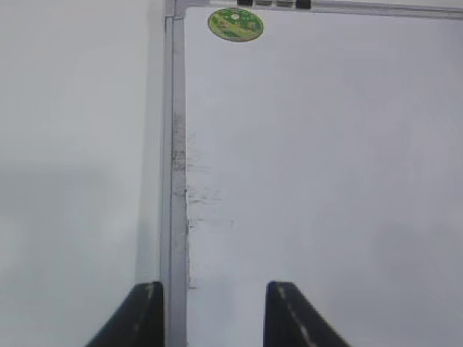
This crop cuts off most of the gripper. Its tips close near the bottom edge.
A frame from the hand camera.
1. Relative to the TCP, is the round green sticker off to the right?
yes
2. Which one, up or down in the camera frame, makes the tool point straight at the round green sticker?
up
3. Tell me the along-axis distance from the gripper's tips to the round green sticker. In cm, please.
40.9
